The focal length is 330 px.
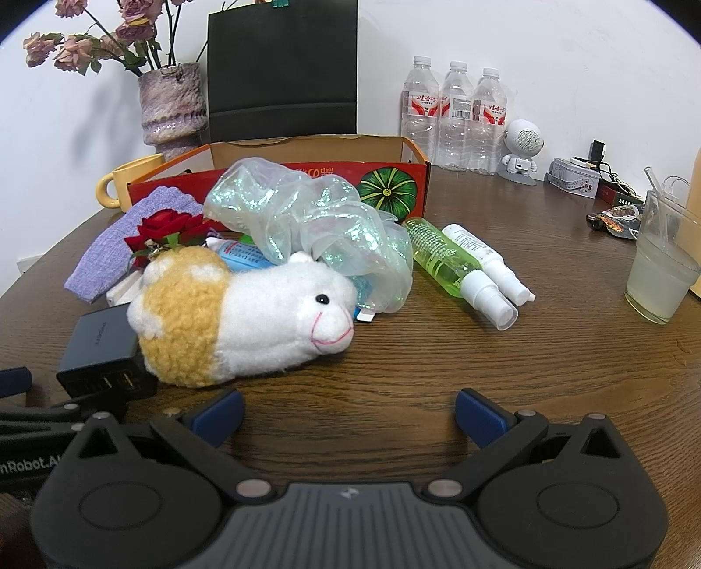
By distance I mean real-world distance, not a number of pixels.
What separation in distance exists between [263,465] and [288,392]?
1.68 inches

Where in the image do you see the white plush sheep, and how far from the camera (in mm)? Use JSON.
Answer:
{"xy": [245, 315], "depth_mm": 144}

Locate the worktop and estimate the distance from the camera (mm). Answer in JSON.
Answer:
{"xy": [438, 358], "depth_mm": 181}

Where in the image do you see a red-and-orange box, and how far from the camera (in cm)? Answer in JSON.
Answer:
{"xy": [394, 169], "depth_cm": 26.8}

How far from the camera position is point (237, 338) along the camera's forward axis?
14.4cm

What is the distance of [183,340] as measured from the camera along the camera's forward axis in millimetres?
133

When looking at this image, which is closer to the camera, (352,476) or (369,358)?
(352,476)

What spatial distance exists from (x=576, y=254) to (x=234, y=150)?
51.7 centimetres

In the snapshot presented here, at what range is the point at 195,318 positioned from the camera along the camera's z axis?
13.6cm

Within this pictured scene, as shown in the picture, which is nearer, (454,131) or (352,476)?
(352,476)

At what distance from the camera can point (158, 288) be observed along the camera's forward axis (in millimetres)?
136

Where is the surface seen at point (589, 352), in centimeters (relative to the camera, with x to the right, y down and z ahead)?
(16.4, 2.5, 18.1)

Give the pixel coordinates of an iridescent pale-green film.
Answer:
(306, 218)

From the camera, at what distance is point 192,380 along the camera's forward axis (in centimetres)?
14.4

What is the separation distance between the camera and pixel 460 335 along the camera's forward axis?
0.196 m

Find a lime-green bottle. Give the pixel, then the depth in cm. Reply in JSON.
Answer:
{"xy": [442, 258], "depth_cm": 22.3}

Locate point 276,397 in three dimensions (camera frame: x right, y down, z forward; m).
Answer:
(-0.038, 0.041, 0.159)

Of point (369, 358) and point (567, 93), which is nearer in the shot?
point (369, 358)

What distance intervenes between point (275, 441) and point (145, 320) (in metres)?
0.082

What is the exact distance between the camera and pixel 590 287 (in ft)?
0.809

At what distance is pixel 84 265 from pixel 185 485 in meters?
0.263

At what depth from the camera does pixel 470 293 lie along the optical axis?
7.89 inches
